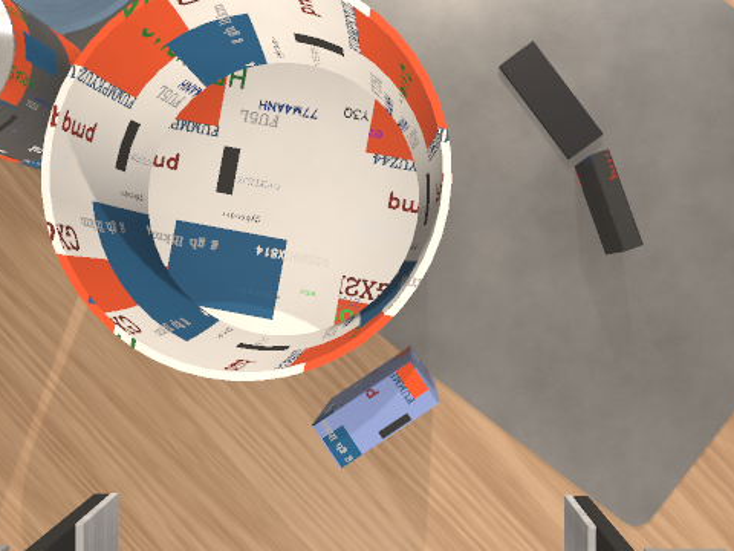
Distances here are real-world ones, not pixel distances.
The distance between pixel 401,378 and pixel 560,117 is 0.17 metres.
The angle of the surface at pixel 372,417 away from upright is 90°.
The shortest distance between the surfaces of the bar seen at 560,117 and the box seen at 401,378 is 0.13 metres.
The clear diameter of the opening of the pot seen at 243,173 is 0.17 metres.
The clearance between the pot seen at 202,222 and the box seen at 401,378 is 0.02 metres.
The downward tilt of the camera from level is 86°.
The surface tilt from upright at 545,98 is 90°.
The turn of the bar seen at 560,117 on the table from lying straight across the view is 54°.
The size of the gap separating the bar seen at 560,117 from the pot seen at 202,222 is 0.06 metres.
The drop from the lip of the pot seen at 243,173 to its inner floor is 0.09 metres.
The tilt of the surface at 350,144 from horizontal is 0°.
